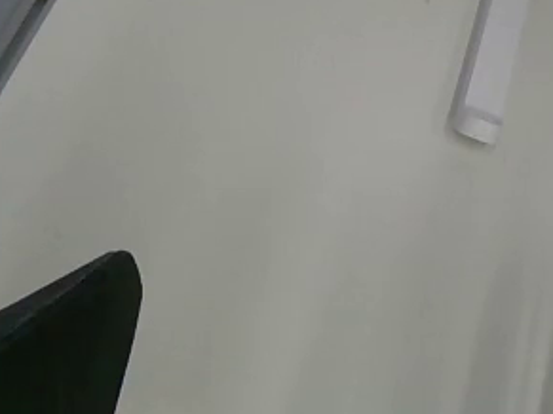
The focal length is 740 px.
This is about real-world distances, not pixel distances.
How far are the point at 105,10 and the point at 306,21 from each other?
14.0 centimetres

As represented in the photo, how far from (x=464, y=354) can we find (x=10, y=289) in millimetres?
272

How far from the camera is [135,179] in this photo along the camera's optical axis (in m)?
0.482

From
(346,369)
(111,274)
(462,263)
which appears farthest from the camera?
(462,263)

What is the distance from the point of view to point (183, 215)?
474mm

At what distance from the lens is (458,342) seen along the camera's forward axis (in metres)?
0.453

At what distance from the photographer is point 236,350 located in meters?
0.445

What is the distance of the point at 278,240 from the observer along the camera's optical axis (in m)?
0.471

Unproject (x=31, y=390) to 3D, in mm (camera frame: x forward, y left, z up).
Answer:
(107, 33, -25)

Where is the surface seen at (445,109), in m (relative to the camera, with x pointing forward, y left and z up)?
(0.512, -0.120, 0.069)

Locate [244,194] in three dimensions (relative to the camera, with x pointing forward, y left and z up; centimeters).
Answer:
(48.1, 2.0, 0.8)

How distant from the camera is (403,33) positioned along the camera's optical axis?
0.534 metres

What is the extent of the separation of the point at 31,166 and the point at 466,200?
28.0 cm

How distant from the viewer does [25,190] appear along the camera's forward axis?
1.559 feet

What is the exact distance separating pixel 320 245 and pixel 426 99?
0.441 ft

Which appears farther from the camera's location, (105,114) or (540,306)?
(105,114)

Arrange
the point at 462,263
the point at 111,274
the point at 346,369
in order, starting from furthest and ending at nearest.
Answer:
the point at 462,263
the point at 346,369
the point at 111,274

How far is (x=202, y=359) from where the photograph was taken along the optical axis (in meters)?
0.442

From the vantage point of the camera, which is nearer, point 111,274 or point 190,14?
point 111,274

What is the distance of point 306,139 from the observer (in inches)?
19.61

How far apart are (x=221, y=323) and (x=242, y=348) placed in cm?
1.9

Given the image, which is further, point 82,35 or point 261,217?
point 82,35

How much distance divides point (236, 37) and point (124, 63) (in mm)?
78
